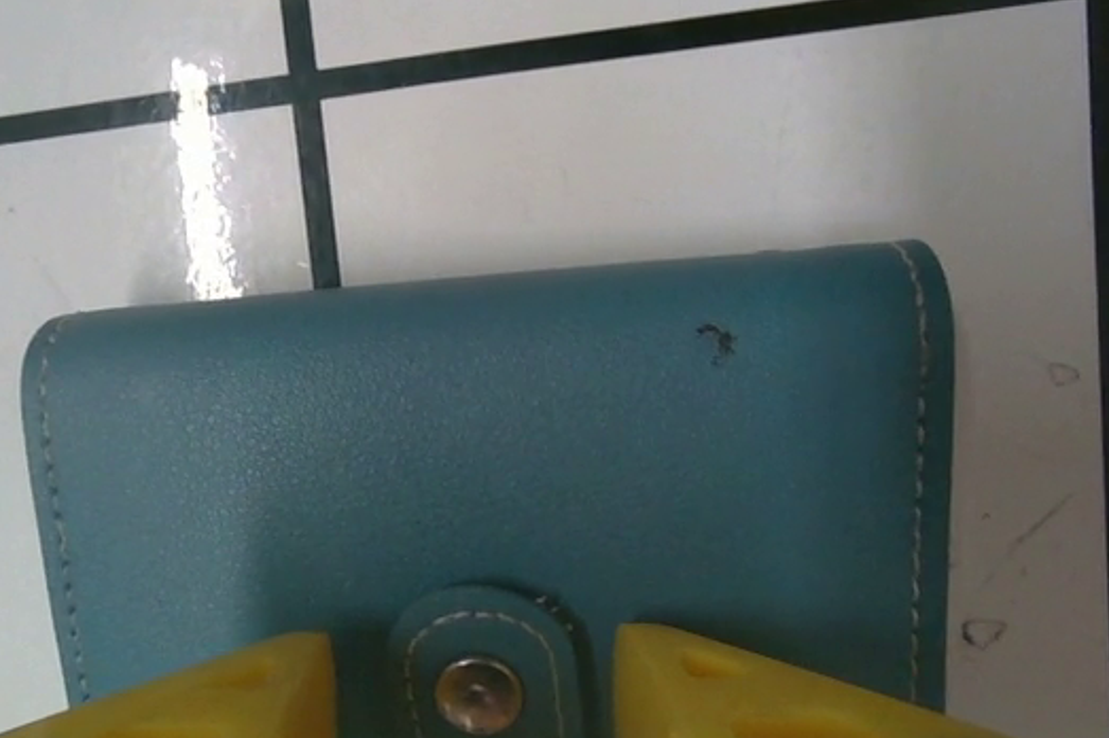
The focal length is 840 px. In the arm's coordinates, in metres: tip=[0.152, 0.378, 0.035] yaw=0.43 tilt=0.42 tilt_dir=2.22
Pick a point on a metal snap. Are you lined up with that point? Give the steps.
Metal snap: at (478, 696)
Going straight down, the gripper lands at: (471, 672)
Gap right in the image ≈ 0.001 m
Gap up in the image ≈ -0.002 m
Image right, in the arm's axes = (cos(yaw), sin(yaw)) = (cos(0.43), sin(0.43)) = (0.909, 0.417)
Image up, in the arm's axes = (-sin(yaw), cos(yaw)) = (-0.417, 0.909)
Move = gap right × image right + gap up × image up = 0.001 × (0.909, 0.417) + (-0.002) × (-0.417, 0.909) = (0.002, -0.001) m
New position = tip + move = (0.152, 0.378) + (0.002, -0.001) = (0.154, 0.377) m
Length of the move = √(0.002² + (-0.001)²) = 0.002 m
Lined up (within 0.02 m)? 0.002 < 0.02, so yes
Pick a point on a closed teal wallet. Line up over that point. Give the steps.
Closed teal wallet: at (486, 461)
Going straight down, the gripper lands at: (471, 672)
Gap right in the image ≈ 0.002 m
Gap up in the image ≈ 0.024 m
Image right, in the arm's axes = (cos(yaw), sin(yaw)) = (cos(0.43), sin(0.43)) = (0.909, 0.417)
Image up, in the arm's axes = (-sin(yaw), cos(yaw)) = (-0.417, 0.909)
Move = gap right × image right + gap up × image up = 0.002 × (0.909, 0.417) + 0.024 × (-0.417, 0.909) = (-0.008, 0.023) m
New position = tip + move = (0.152, 0.378) + (-0.008, 0.023) = (0.144, 0.401) m
Length of the move = √((-0.008)² + 0.023²) = 0.024 m
Lined up before the move (within 0.02 m)? 0.024 ≥ 0.02, so no
